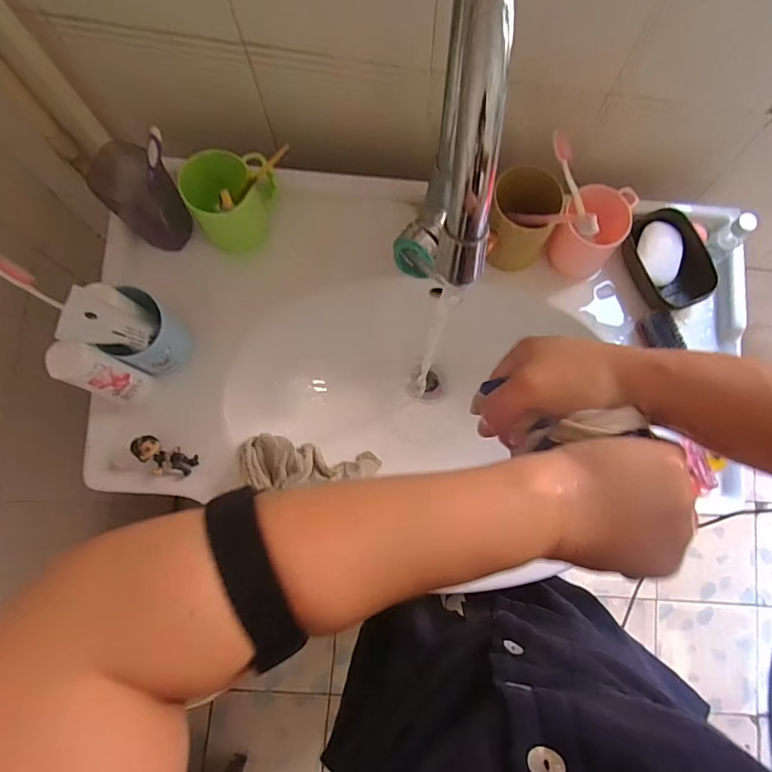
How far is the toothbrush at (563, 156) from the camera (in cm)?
53.5
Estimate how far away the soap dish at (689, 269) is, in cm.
60.5
